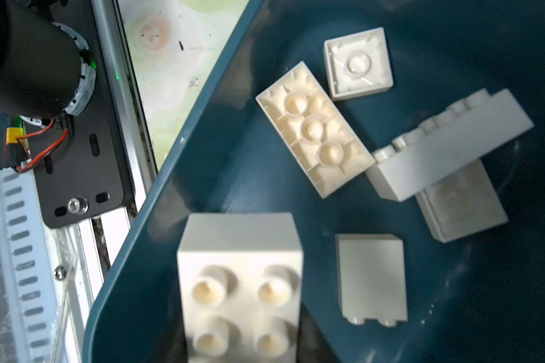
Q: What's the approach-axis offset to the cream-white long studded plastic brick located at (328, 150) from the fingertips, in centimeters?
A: 7.3 centimeters
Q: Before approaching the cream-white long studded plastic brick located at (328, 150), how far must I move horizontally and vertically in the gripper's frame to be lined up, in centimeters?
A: Right: 5.2 centimeters, then up: 2.5 centimeters
